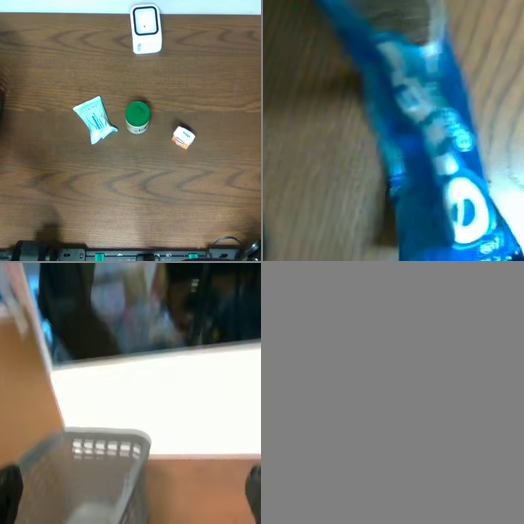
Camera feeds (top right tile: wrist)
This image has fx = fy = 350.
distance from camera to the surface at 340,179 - 14.9 centimetres
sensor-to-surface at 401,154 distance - 14.9 centimetres
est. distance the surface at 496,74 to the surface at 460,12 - 3.4 centimetres
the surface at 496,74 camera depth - 16.0 centimetres
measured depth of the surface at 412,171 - 14.9 centimetres
